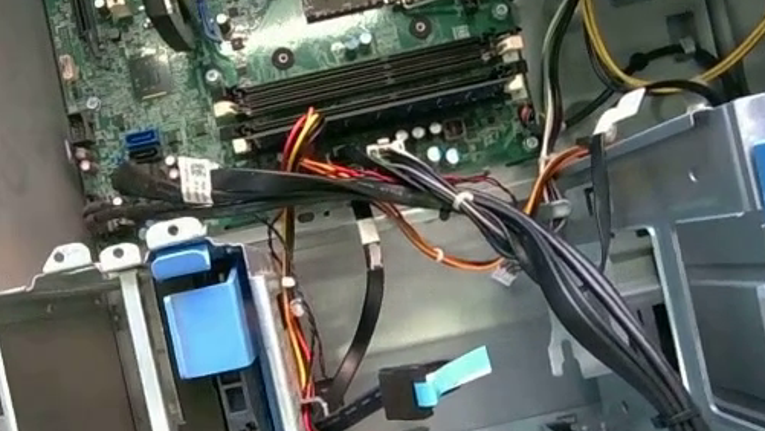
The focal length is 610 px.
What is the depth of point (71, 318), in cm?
28.4
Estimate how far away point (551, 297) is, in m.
0.222
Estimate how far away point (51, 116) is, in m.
0.307
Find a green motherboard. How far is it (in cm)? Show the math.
Pixel: (289, 9)
Edges: (55, 47), (513, 13)
Size in pixels = √((513 − 55)² + (47 − 13)²) = 459 px
True size ≈ 24.6 cm
Distance from the camera = focal length × true size ÷ size in pixels = 610 × 24.6 ÷ 459 = 32.7 cm
